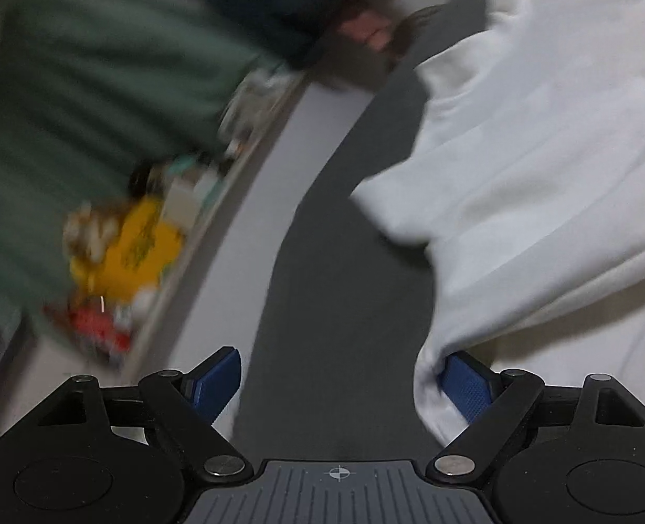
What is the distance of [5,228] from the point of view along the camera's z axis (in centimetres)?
102.3

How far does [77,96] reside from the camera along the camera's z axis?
1.285 m

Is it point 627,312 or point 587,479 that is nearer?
point 587,479

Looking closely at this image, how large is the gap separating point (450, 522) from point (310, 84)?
4.536ft

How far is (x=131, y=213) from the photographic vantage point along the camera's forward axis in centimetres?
103.2

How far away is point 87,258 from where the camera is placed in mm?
951

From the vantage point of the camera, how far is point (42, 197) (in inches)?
46.05

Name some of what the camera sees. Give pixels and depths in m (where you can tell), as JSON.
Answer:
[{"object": "grey bed", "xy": [339, 314], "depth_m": 0.363}, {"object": "white long-sleeved shirt", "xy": [575, 114]}, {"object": "yellow bag", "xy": [140, 251], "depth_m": 0.978}]

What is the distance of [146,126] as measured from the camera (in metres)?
1.393

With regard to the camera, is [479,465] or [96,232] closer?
[479,465]

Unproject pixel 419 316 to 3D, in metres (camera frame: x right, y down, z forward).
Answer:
(0.061, 0.035, 0.244)

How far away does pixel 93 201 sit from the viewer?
1.302 m

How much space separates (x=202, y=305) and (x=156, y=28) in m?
1.047

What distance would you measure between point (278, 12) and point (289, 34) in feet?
0.279

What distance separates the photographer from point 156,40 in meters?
1.104

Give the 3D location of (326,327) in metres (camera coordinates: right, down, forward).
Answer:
(0.004, 0.063, 0.376)

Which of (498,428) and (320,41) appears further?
(320,41)

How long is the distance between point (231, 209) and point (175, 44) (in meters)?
0.798
